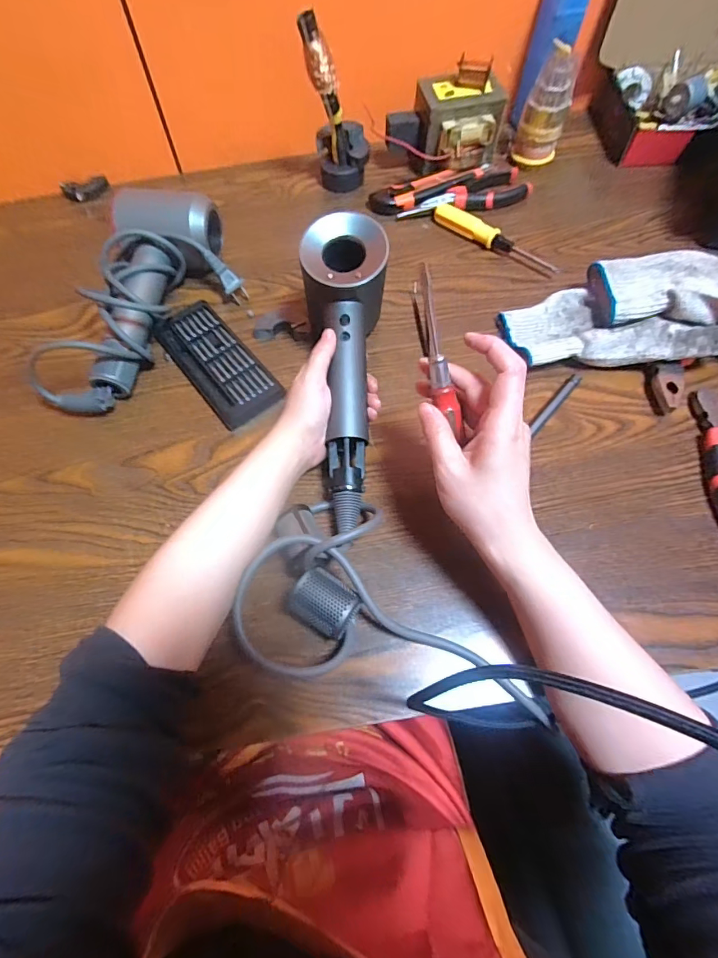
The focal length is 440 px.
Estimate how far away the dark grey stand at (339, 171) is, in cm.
55.1
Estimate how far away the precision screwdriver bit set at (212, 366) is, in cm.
45.2
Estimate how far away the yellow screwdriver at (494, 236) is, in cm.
50.0
